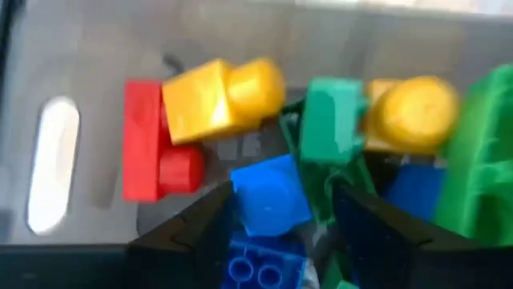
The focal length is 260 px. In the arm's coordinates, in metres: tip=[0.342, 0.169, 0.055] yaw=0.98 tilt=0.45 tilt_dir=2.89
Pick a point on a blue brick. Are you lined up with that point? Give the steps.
Blue brick: at (269, 195)
Where the gripper would land: (282, 189)
Gap right in the picture ~ -0.005 m
Gap up in the picture ~ -0.002 m
Picture right, in the arm's axes = (cos(yaw), sin(yaw)) = (cos(0.98), sin(0.98)) = (0.557, 0.830)
Picture up, in the arm's axes = (-sin(yaw), cos(yaw)) = (-0.830, 0.557)
Move = gap right * picture right + gap up * picture up = -0.005 * (0.557, 0.830) + (-0.002) * (-0.830, 0.557) = (-0.001, -0.005) m
Target = tip + move = (0.342, 0.169) + (-0.001, -0.005) = (0.341, 0.164) m
Distance to move = sqrt((-0.001)**2 + (-0.005)**2) = 0.005 m
Lined up (within 0.02 m)? 0.005 < 0.02, so yes
